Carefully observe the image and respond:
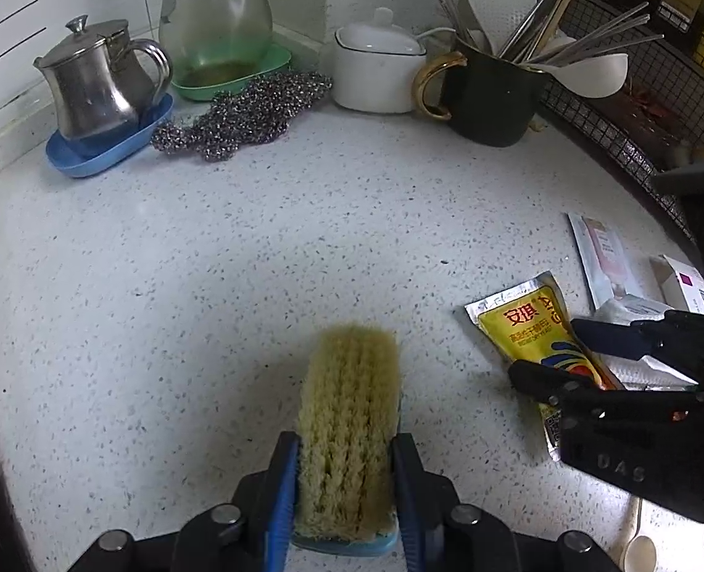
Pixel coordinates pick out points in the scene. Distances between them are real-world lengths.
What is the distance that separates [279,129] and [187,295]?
15.6 cm

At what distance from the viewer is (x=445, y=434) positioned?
173 mm

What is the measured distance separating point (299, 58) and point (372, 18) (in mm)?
99

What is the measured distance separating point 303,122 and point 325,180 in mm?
84

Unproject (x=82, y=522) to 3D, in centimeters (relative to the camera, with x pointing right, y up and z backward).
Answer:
(-13.8, -11.4, -12.6)

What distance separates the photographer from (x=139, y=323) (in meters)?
0.19

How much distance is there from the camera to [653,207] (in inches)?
12.02

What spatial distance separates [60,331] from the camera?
184mm

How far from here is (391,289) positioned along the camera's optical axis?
0.715ft

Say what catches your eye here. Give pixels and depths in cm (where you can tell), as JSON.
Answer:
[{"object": "dark mug", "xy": [492, 94], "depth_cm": 27.2}, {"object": "steel pot", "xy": [101, 82], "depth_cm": 22.6}, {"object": "brush", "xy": [348, 424], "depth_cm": 11.2}, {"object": "white lidded pot", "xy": [380, 74], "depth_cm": 28.3}, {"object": "steel scourer", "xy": [237, 115], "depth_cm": 26.5}, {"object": "glass carafe", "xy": [221, 3]}]

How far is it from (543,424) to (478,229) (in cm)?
13.6

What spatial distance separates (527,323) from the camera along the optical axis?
210 mm

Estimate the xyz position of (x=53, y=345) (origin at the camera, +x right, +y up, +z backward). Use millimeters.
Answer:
(-184, -29, -178)

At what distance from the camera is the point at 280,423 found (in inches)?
6.68

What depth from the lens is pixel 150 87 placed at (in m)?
0.26

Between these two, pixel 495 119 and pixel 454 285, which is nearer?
pixel 454 285

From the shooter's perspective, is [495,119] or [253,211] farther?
[495,119]

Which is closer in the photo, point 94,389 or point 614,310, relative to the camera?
point 94,389
